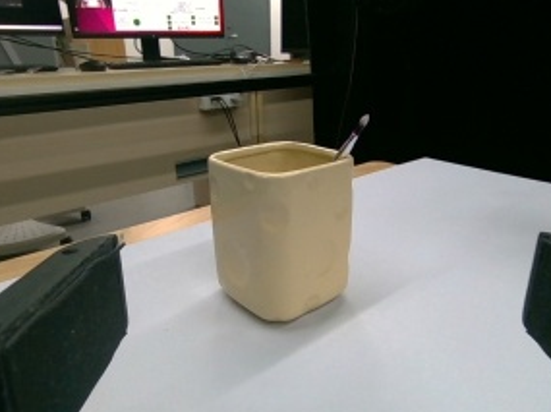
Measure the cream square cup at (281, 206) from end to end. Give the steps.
Physical span: about 13.7 cm
Edge pixels: (281, 142), (281, 320)
Span in pixels = 320 - 142 = 178 px
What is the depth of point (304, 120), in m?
1.815
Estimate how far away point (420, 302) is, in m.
0.314
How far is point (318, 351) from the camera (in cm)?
26.7
